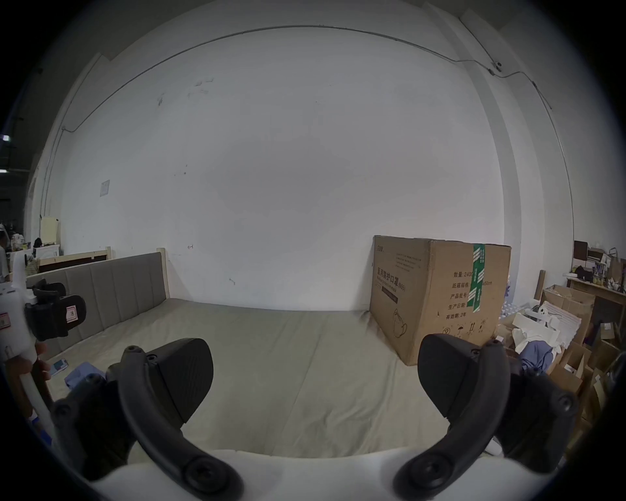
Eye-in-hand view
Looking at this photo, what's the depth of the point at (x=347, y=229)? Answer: It's 1140 millimetres away.
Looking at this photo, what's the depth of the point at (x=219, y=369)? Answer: It's 531 millimetres away.
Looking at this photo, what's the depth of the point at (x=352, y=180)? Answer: It's 1105 millimetres away.
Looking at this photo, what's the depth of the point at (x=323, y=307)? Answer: It's 1180 millimetres away.
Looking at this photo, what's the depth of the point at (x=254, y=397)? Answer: It's 431 millimetres away.
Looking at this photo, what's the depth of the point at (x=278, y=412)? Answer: It's 384 millimetres away.
